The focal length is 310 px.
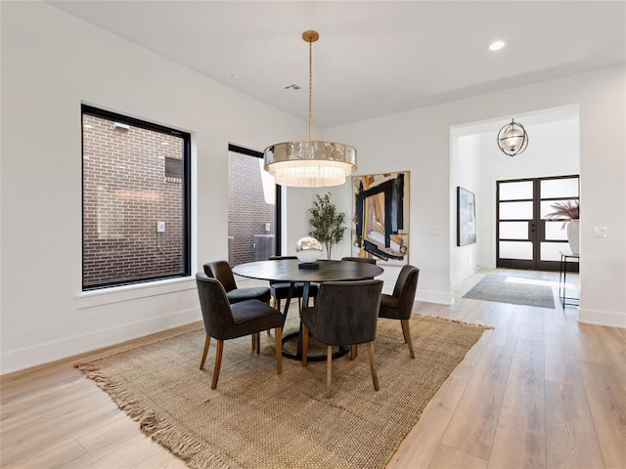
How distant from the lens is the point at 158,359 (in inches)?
106

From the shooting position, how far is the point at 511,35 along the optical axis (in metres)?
2.98

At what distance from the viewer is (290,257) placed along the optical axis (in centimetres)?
398

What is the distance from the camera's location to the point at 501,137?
497 centimetres

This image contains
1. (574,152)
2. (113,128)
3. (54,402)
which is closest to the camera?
(54,402)

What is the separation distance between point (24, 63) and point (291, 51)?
232 centimetres

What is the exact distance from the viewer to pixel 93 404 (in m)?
2.03

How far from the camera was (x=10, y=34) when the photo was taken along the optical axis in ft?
7.98

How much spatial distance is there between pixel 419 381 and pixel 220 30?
3530mm

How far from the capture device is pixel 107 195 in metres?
3.15

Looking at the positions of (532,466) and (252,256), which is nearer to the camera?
(532,466)

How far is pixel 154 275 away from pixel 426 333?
3.13m

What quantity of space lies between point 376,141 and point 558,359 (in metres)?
3.93

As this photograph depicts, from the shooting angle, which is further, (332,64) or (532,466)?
(332,64)

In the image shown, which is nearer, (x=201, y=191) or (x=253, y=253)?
(x=201, y=191)

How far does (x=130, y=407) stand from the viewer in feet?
6.47

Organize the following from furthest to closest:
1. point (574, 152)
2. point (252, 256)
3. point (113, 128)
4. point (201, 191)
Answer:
point (574, 152) > point (252, 256) > point (201, 191) > point (113, 128)

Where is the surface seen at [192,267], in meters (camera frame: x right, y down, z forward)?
(-1.49, 0.41, 3.81)

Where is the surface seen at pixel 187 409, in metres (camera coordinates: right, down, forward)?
(-0.79, 1.11, 1.94)

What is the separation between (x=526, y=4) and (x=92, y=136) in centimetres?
410

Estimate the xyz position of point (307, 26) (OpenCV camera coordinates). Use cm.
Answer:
(-5, -193, 287)

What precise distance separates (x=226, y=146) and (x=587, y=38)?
4083mm

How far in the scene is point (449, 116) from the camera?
182 inches
